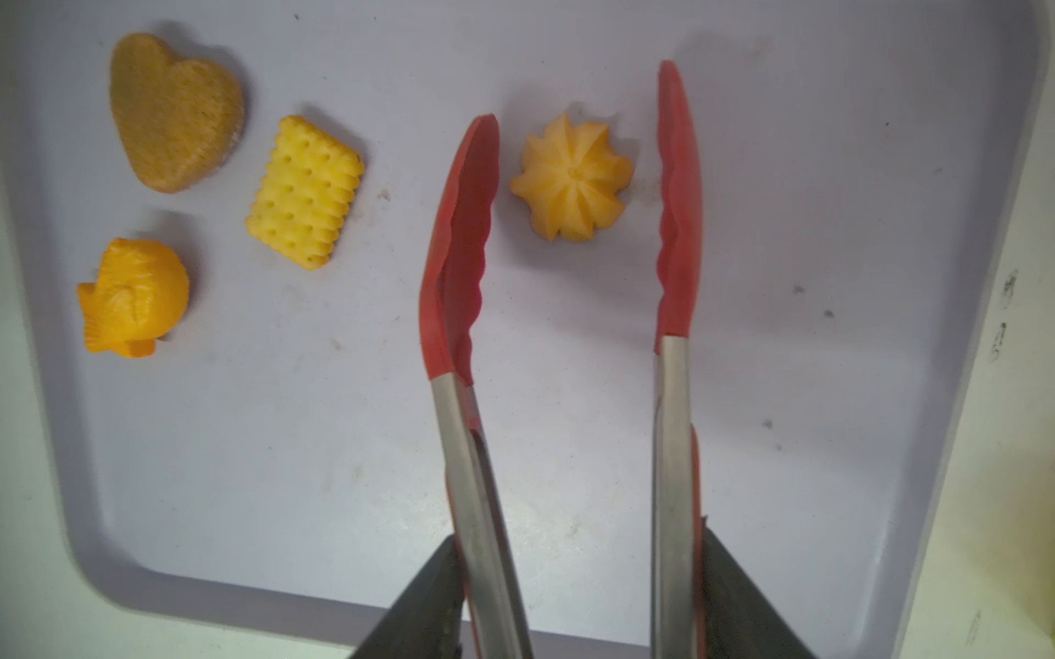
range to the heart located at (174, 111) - 14 centimetres
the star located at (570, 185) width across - 4 centimetres
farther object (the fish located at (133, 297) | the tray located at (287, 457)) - the tray
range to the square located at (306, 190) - 15 centimetres
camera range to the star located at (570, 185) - 13 centimetres
